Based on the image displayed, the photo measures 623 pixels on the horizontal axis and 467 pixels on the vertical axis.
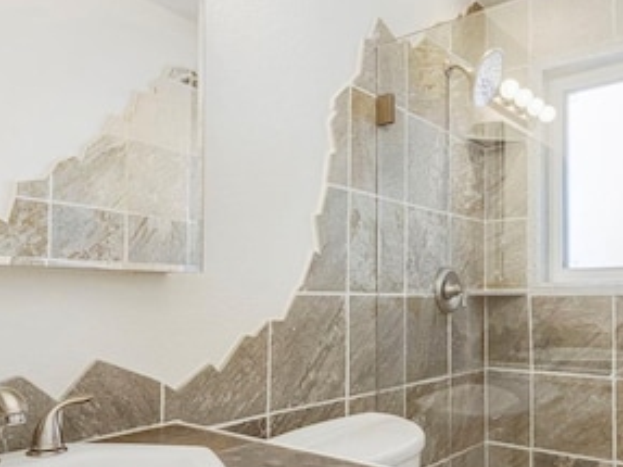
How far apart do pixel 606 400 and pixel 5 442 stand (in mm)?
1502

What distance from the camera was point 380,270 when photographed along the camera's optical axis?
1700 millimetres

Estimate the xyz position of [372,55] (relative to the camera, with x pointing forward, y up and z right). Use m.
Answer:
(1.80, 0.52, 0.19)

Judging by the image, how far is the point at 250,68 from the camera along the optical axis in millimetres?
1414

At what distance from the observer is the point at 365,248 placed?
167cm

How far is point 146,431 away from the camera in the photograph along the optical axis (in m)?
1.08

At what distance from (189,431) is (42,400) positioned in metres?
0.27

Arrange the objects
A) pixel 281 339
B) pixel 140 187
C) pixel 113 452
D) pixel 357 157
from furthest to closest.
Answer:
pixel 357 157, pixel 281 339, pixel 140 187, pixel 113 452

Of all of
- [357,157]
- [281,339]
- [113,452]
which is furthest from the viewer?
[357,157]

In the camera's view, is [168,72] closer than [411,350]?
Yes

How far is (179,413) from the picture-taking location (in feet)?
3.81

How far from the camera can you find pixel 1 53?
0.97m

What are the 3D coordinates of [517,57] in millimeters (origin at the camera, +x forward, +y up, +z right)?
(1697, 496, 602)

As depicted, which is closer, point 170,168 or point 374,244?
point 170,168

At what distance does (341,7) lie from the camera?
67.2 inches

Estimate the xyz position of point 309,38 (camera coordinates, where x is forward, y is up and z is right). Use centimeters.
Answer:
(159, 50, 0)

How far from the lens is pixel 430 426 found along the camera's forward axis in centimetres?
168

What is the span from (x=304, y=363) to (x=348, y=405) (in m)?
0.21

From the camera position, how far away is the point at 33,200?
3.19 feet

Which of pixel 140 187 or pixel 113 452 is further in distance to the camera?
pixel 140 187

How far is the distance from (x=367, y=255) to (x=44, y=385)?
0.96m

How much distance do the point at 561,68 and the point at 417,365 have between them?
37.1 inches

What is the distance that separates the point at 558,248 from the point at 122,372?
1245mm
